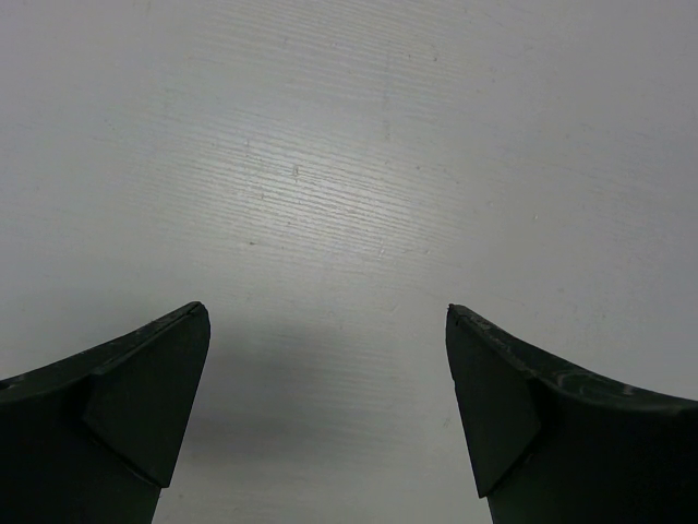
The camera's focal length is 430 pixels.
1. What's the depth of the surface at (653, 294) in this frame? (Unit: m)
About 0.314m.
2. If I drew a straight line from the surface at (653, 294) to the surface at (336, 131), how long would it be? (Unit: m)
About 0.262m.
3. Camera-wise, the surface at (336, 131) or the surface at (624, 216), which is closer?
The surface at (336, 131).
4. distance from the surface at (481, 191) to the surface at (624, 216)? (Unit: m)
About 0.115m.
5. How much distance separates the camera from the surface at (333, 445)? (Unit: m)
About 0.270m.
